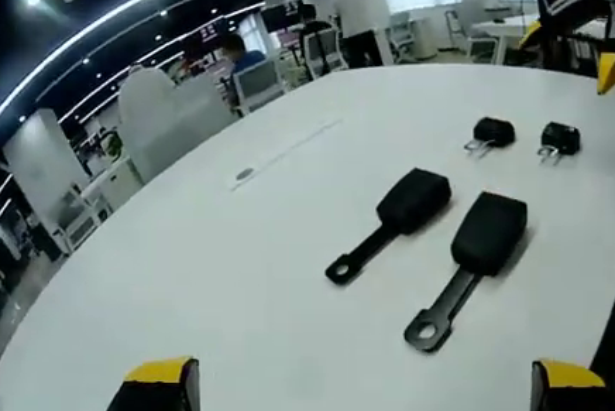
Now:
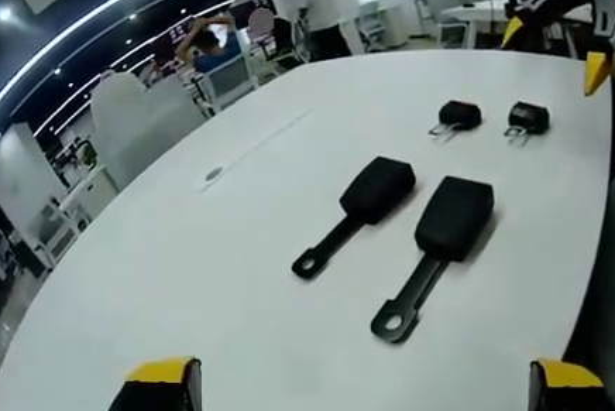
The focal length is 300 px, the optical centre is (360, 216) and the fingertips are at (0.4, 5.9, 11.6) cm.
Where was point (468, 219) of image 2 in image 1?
[503, 235]
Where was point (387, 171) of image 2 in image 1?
[424, 183]
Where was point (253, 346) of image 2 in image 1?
[278, 348]
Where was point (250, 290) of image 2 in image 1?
[278, 292]
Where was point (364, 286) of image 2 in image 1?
[398, 295]
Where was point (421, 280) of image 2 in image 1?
[455, 292]
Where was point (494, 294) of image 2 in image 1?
[525, 309]
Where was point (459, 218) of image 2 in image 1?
[494, 233]
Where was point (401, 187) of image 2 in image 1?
[437, 199]
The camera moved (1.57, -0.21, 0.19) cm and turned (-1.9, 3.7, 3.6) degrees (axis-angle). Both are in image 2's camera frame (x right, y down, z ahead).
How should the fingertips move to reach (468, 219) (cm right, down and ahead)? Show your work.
Same point in image 1: (503, 235)
Lens distortion: too large to triangulate
Estimated depth ≈ 22.7 cm
Right of the camera ≈ 8.6 cm
Down from the camera ≈ 0.2 cm
Offset = (right, down, depth) - fingertips = (8.6, 0.2, 22.7) - (0.4, 5.9, 11.6) = (8.2, -5.7, 11.1) cm
Would closing now pinch that exact spot? no
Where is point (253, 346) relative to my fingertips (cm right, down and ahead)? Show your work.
Same point in image 1: (278, 348)
Lens distortion: too large to triangulate
Estimated depth ≈ 22.2 cm
Right of the camera ≈ -8.9 cm
Down from the camera ≈ 10.8 cm
Offset = (right, down, depth) - fingertips = (-8.9, 10.8, 22.2) - (0.4, 5.9, 11.6) = (-9.3, 4.9, 10.6) cm
Would closing now pinch that exact spot? no
